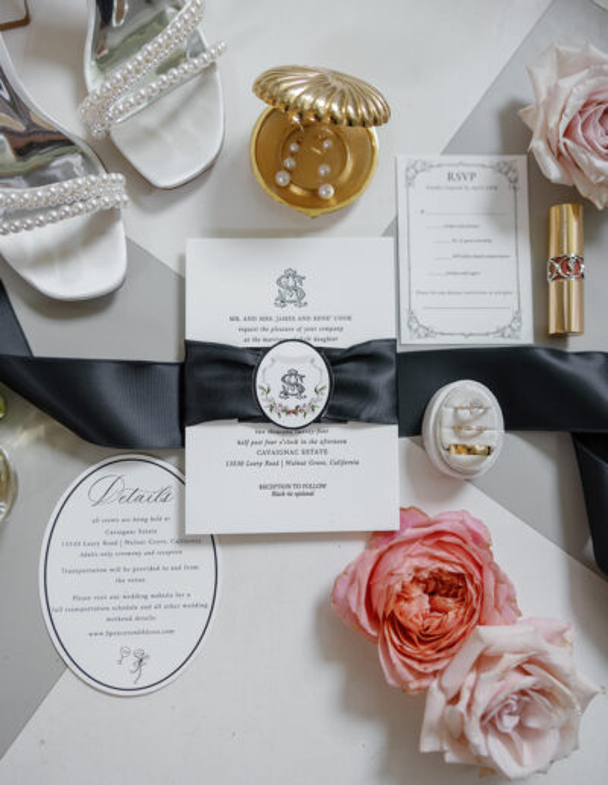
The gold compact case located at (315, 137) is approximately 3 in in width.
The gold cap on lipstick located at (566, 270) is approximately 1 in in width.
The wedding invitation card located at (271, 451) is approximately 5 in in width.
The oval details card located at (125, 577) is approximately 4 in in width.
